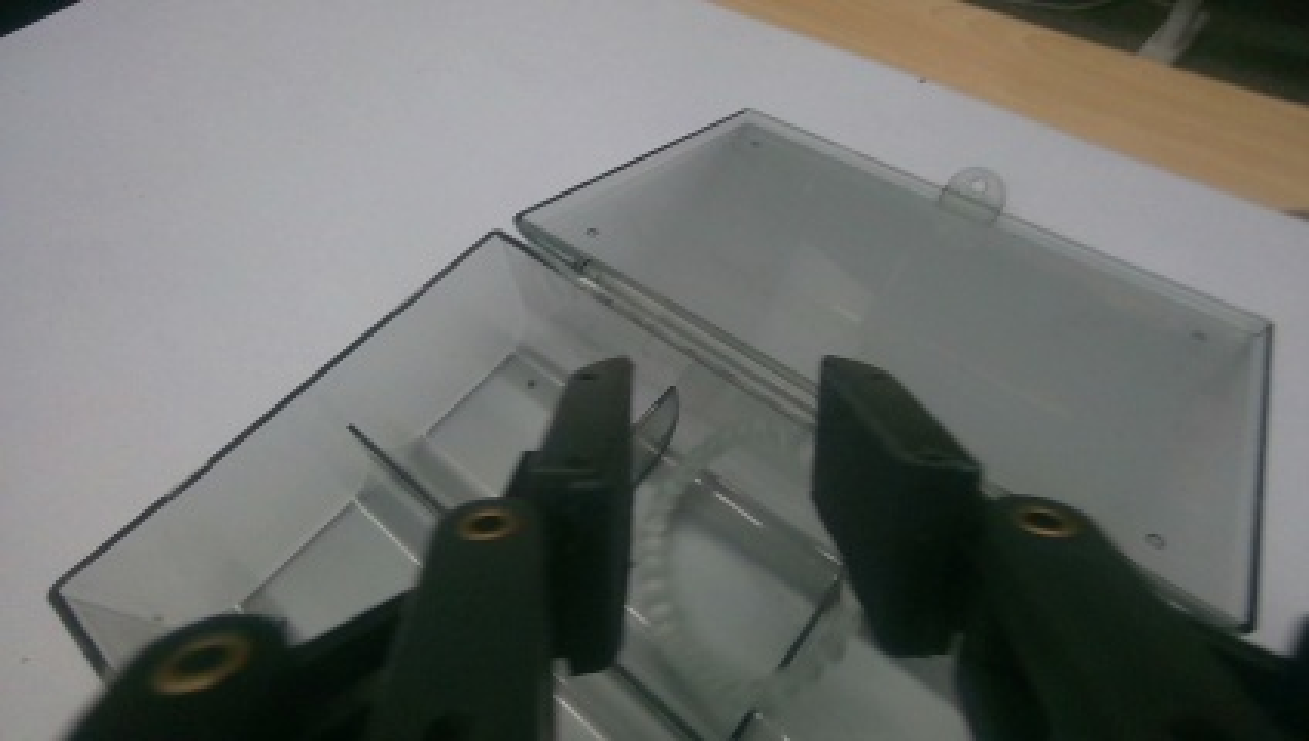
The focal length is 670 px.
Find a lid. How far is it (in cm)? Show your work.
Pixel: (1085, 365)
Endpoints: (635, 163), (1259, 475)
Apparent span = sqrt((1259 - 635)**2 + (475 - 163)**2) = 698 px
Actual span ~ 21.4 cm
Depth = focal length * actual span / apparent span = 670 * 21.4 / 698 = 20.5 cm
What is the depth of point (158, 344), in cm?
22.8
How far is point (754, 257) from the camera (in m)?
0.227
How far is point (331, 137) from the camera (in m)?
0.285
